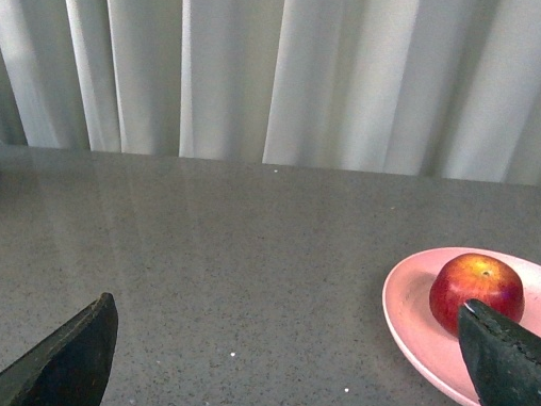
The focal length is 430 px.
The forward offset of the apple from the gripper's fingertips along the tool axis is 22.4 cm.
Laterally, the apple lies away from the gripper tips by 19.6 cm right.
